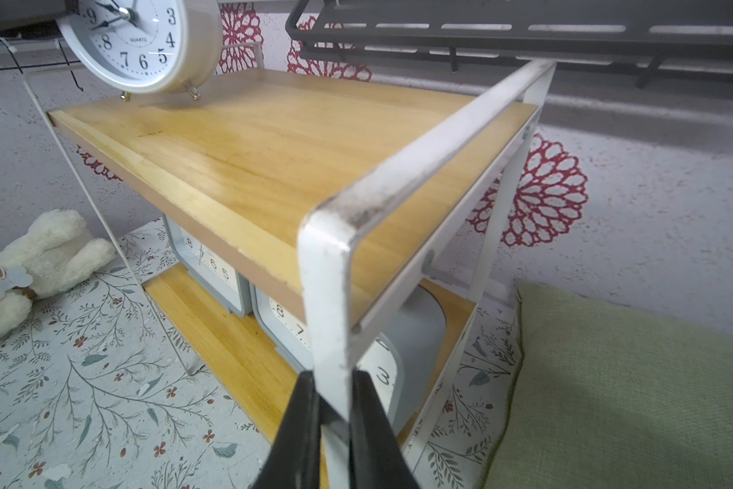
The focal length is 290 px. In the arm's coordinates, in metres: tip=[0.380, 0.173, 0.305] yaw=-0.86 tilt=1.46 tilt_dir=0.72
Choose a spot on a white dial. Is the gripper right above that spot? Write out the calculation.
White dial: pixel (145, 37)
Going straight down, the gripper lands at: (336, 389)
Offset right in the picture ≈ -0.113 m
Offset up in the picture ≈ 0.151 m
Picture right, in the arm's axes = (cos(yaw), sin(yaw)) = (cos(-0.86), sin(-0.86)) = (0.652, -0.758)
Picture up, in the arm's axes = (-sin(yaw), cos(yaw)) = (0.758, 0.652)
Move = offset right × picture right + offset up × picture up = -0.113 × (0.652, -0.758) + 0.151 × (0.758, 0.652) = (0.041, 0.184) m
Target = tip + move = (0.380, 0.173) + (0.041, 0.184) = (0.421, 0.357) m
Length of the move = √(0.041² + 0.184²) = 0.189 m
Lined up (within 0.02 m)? 0.189 ≥ 0.02, so no
